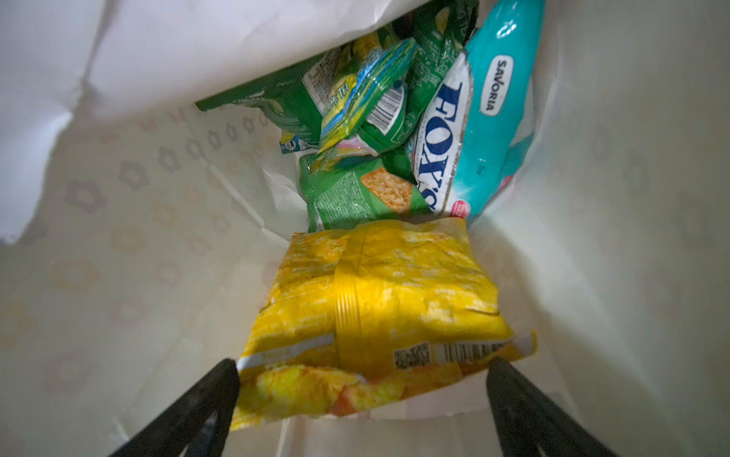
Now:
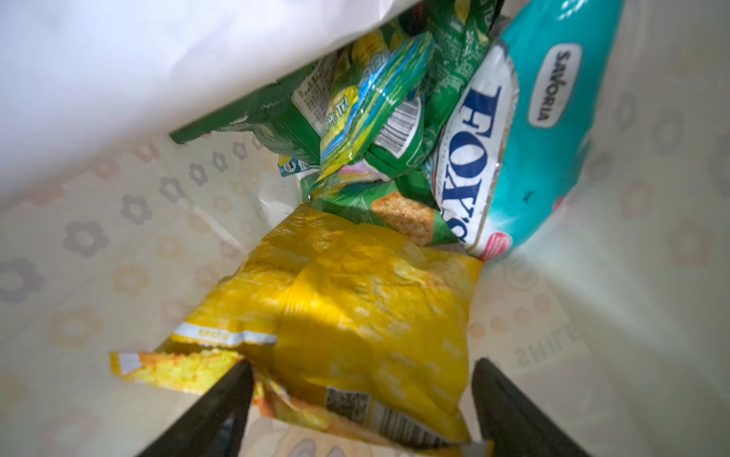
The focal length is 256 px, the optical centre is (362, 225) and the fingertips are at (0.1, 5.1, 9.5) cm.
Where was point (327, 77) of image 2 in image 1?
[332, 65]
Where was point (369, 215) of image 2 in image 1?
[359, 186]
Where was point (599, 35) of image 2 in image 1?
[525, 51]
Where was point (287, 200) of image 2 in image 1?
[287, 174]
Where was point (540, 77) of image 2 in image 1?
[487, 77]
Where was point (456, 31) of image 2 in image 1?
[436, 39]
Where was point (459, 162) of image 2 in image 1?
[432, 141]
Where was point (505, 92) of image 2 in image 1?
[465, 87]
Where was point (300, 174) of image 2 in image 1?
[299, 153]
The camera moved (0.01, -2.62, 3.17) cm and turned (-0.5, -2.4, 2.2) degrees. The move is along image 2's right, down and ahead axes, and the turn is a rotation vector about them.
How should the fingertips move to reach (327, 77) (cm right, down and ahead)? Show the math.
In image 1: (332, 65)
Lens distortion: small, but non-square pixels can throw off triangulation
Depth: about 14.9 cm
Right of the camera: about -2.0 cm
Down from the camera: about -8.0 cm
Offset = (right, down, depth) - fingertips = (-2.0, -8.0, 14.9) - (0.1, 5.1, 9.5) = (-2.1, -13.1, 5.4) cm
Between the fingers? no
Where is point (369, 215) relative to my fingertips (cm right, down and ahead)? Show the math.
In image 1: (359, 186)
Lens distortion: small, but non-square pixels can throw off triangulation
Depth: about 17.1 cm
Right of the camera = (x - centre x) * depth / focal length = (369 - 362) * 17.1 / 256 = 0.5 cm
Down from the camera = (y - centre y) * depth / focal length = (215 - 225) * 17.1 / 256 = -0.7 cm
Offset = (right, down, depth) - fingertips = (0.5, -0.7, 17.1) - (0.1, 5.1, 9.5) = (0.4, -5.8, 7.6) cm
Between the fingers? no
